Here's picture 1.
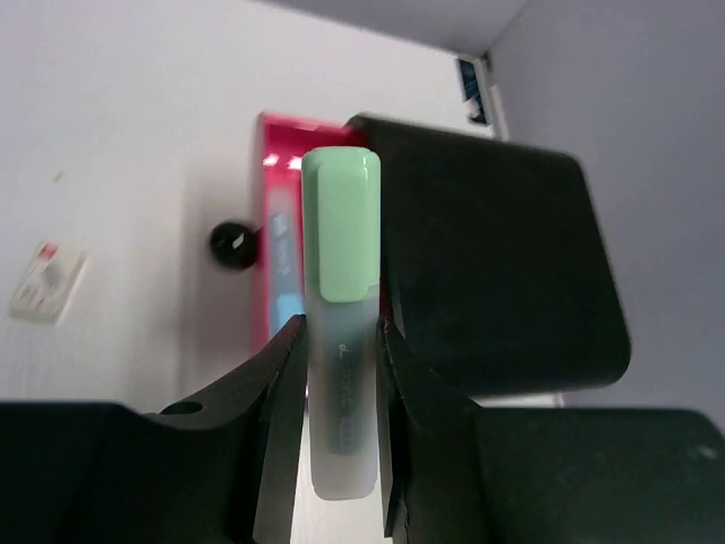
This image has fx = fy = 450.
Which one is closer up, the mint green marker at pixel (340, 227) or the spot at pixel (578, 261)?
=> mint green marker at pixel (340, 227)
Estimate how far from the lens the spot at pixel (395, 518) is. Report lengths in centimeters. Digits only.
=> 7.0
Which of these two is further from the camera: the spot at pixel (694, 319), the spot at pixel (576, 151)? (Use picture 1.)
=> spot at pixel (576, 151)
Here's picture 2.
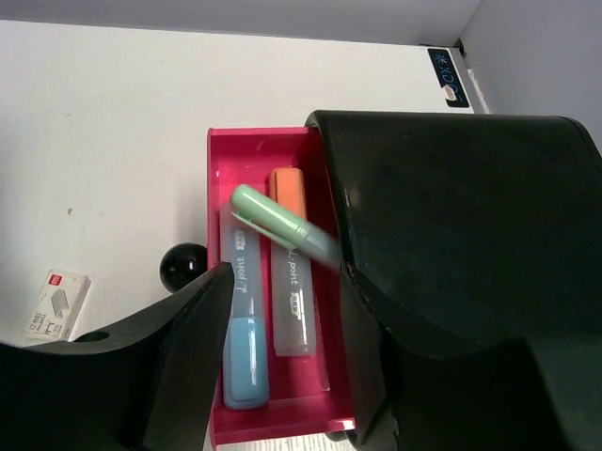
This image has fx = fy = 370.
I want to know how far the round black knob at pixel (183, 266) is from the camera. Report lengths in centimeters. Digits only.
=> 19.0
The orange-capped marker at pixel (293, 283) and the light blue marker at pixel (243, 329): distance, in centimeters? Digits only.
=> 3.8
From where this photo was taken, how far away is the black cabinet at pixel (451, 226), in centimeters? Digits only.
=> 19.6
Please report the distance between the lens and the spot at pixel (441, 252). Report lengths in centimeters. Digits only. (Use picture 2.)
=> 18.9
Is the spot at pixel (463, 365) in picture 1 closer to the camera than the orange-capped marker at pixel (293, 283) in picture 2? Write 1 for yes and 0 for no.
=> 0
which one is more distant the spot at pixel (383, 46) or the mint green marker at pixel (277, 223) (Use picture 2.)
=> spot at pixel (383, 46)
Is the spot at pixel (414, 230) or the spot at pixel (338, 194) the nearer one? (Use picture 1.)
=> spot at pixel (338, 194)
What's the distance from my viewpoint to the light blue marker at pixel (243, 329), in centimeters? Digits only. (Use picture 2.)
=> 18.6
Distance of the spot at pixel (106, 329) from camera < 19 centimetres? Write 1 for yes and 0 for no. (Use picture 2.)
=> 1
